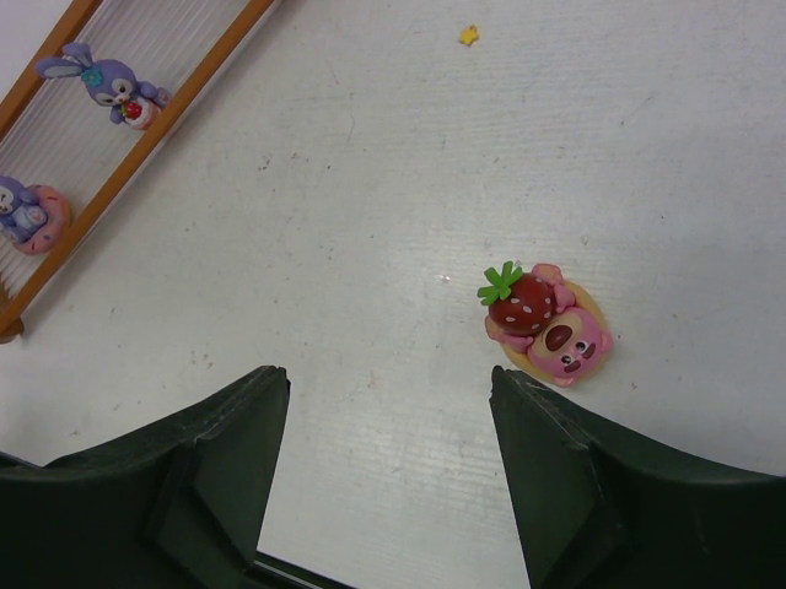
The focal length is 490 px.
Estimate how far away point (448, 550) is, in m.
0.272
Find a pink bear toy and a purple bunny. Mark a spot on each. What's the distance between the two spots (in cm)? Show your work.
Pink bear toy: pixel (553, 328), depth ≈ 23.0 cm
Purple bunny: pixel (105, 85), depth ≈ 35.5 cm
Difference across the image ≈ 33.7 cm
Depth difference = 35.5 − 23.0 = 12.5 cm
Distance = √(difference across the image² + depth difference²) = √(33.7² + 12.5²) = 35.9 cm
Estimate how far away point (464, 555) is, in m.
0.268
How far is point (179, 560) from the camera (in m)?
0.075
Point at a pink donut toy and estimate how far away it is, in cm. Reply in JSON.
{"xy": [57, 209], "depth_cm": 40.7}
